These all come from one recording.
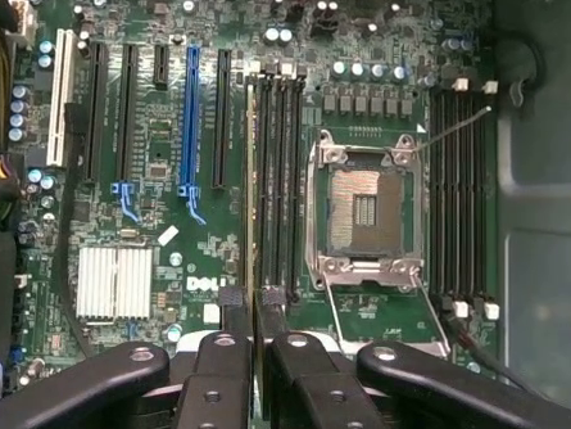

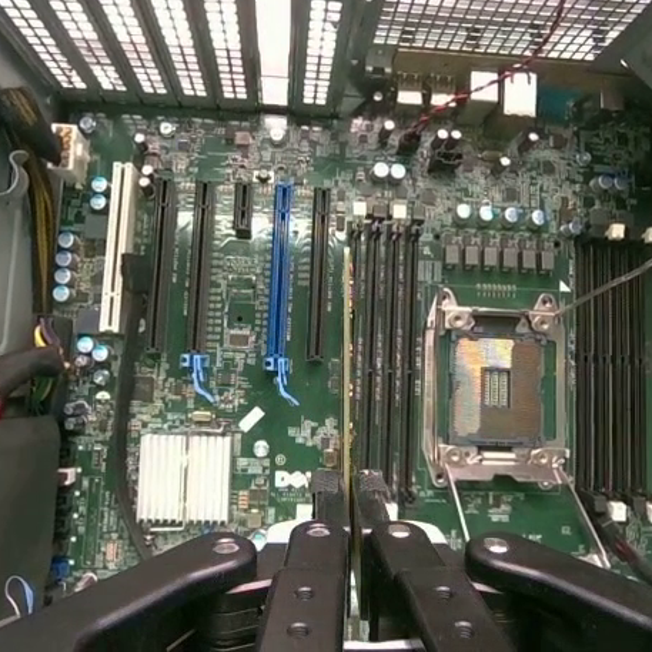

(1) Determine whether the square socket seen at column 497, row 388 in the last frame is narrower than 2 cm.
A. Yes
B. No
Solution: B
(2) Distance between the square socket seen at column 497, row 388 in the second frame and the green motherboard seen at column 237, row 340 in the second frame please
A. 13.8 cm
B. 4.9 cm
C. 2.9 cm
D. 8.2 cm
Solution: A
